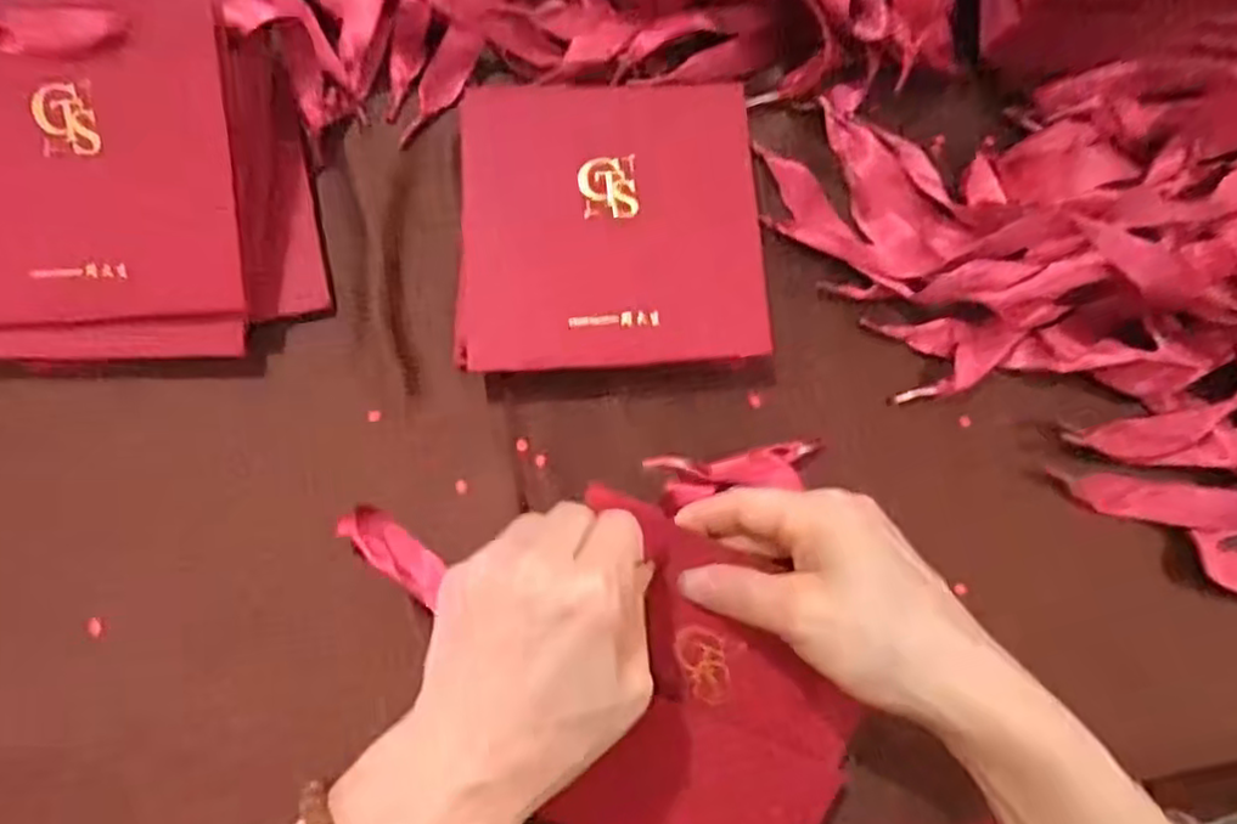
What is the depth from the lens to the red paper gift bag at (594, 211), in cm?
39.6
